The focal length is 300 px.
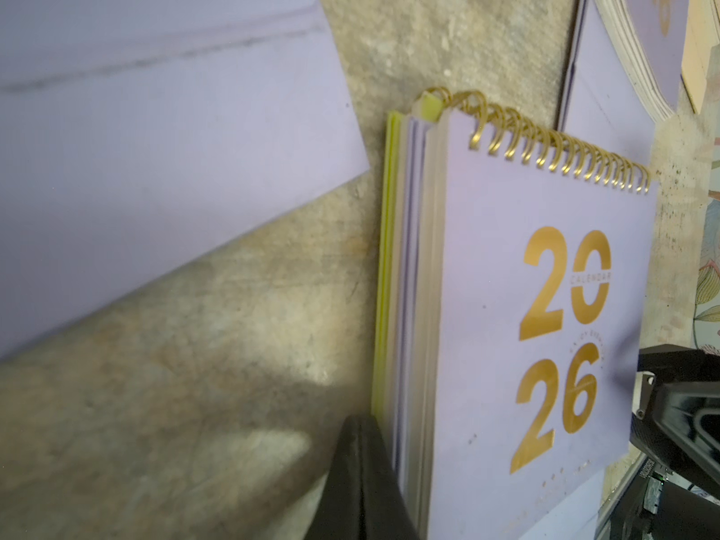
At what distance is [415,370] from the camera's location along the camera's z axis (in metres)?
0.083

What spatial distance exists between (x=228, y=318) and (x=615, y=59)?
10.19 inches

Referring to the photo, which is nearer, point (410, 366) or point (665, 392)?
point (410, 366)

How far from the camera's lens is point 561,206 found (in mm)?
104

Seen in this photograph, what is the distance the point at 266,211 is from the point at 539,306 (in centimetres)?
9.2

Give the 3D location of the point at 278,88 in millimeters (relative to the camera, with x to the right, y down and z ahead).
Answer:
(-19, -40, 71)

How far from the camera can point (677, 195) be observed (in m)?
0.338

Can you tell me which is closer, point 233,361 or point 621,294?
point 233,361

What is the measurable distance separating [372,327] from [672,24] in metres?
0.310

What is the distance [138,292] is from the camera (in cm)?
6.3

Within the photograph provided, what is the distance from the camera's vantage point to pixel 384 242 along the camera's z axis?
9.3cm

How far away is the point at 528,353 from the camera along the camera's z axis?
0.102 meters

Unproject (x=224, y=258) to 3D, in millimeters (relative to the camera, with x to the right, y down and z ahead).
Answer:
(-32, -2, 71)

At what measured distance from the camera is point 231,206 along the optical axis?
6.8 cm

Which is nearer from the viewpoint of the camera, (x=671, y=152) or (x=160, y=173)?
(x=160, y=173)

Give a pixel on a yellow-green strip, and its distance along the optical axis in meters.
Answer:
[384, 280], 0.092 meters

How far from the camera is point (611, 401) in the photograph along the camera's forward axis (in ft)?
0.479

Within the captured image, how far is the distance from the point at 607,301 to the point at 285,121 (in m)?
0.149
